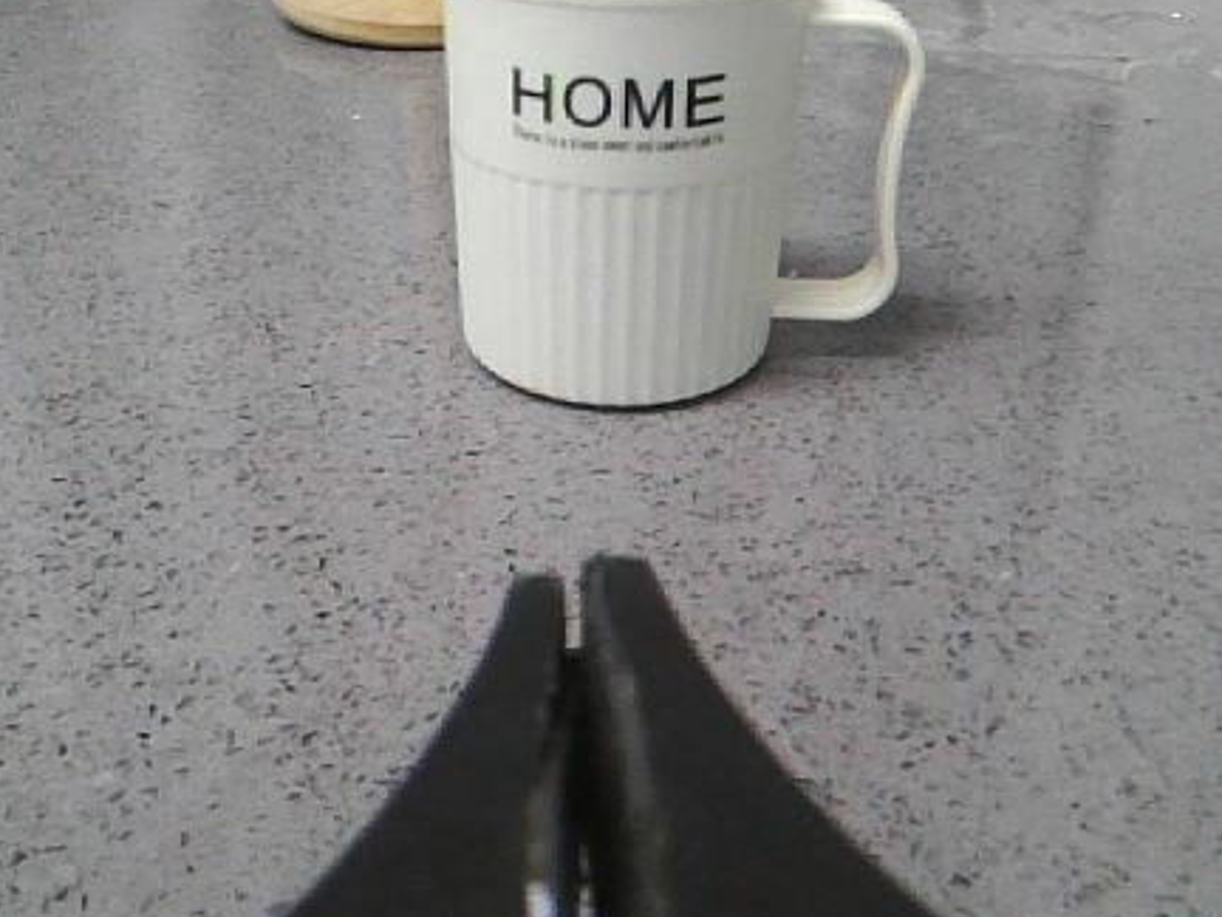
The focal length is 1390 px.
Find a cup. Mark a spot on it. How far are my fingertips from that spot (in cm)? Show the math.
Where the fingertips would meet: at (593, 672), depth ≈ 11.7 cm
Cup: at (629, 159), depth ≈ 28.9 cm
Ahead = object depth - fingertip depth = 28.9 - 11.7 = 17.2 cm
Right of the fingertips ≈ 1.2 cm
Down from the fingertips ≈ -5.9 cm
Total distance = √(ahead² + right² + down²) = √(17.2² + 1.2² + (-5.9)²) = 18.2 cm
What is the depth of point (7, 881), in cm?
19.9
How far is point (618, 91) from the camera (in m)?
0.283
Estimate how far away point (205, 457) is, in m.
0.298
